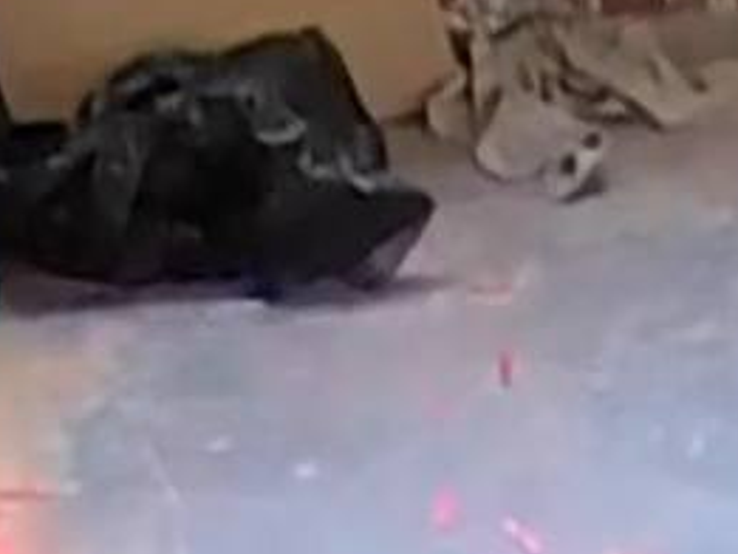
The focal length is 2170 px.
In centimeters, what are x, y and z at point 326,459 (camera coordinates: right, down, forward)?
(-3.1, 13.3, 159.5)

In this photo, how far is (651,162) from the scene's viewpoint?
2.06 metres

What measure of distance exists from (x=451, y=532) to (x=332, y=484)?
11.7 centimetres

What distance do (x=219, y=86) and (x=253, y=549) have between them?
52.9 centimetres

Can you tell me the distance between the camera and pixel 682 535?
147.9 centimetres

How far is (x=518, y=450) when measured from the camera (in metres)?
1.58

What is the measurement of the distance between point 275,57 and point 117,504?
1.541 ft

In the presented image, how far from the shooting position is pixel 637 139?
2101mm

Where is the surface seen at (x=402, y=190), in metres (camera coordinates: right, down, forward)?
(0.029, -0.074, 1.858)

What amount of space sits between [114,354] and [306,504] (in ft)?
1.02

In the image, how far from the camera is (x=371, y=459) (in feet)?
5.22

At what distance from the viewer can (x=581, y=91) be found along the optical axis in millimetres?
2196

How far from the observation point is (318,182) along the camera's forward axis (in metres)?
1.84

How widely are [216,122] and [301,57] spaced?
117mm

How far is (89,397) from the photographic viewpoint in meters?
1.72

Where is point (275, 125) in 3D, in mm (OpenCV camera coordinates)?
(-79, -128, 1840)

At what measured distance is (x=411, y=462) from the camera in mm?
1570
